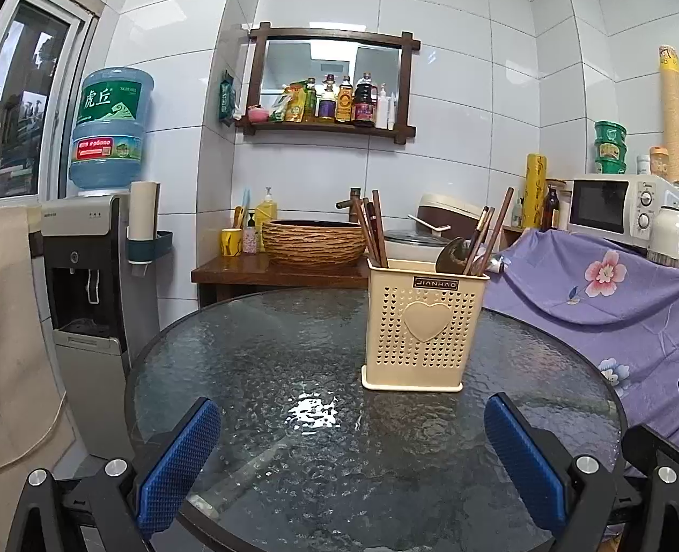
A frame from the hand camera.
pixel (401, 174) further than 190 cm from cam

no

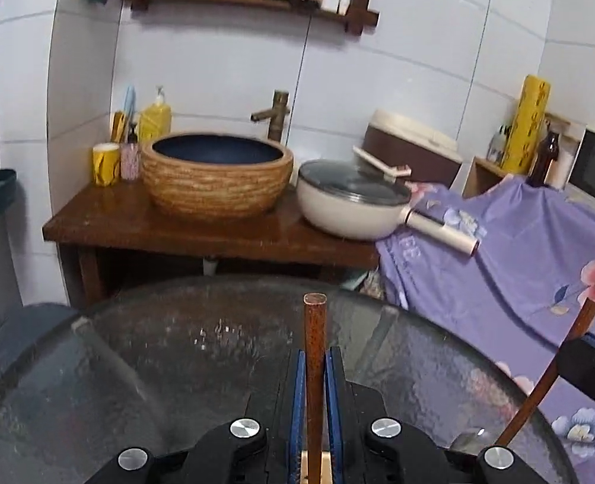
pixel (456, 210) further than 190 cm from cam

no

